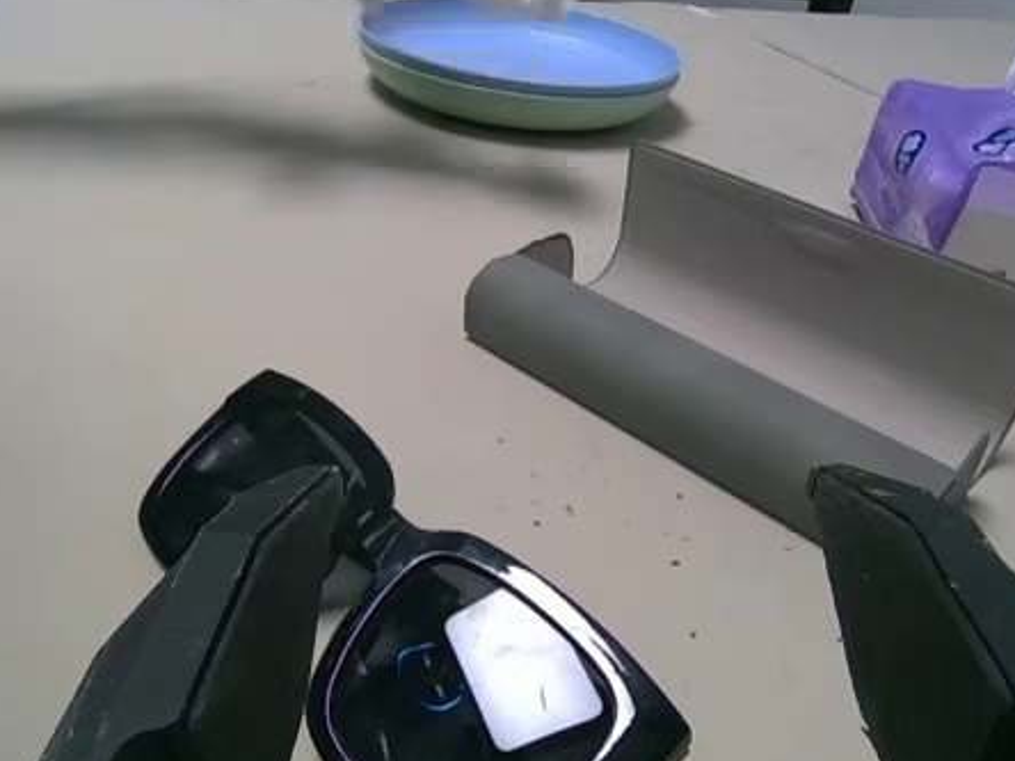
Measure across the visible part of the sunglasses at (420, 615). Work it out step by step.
Physical span ≈ 4.9 cm
Endpoints: (308, 733), (488, 544)
Span in the image = √((488 − 308)² + (733 − 544)²) = 261 px
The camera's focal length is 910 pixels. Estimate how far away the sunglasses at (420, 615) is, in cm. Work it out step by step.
Distance from the camera = focal length × physical span ÷ span in the image = 910 × 4.9 ÷ 261 = 17.1 cm
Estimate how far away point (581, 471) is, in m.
0.243
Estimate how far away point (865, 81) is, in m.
0.690
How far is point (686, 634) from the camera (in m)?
0.200
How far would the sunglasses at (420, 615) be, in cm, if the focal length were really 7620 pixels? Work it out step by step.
Distance from the camera = focal length × physical span ÷ span in the image = 7620 × 4.9 ÷ 261 = 143.1 cm
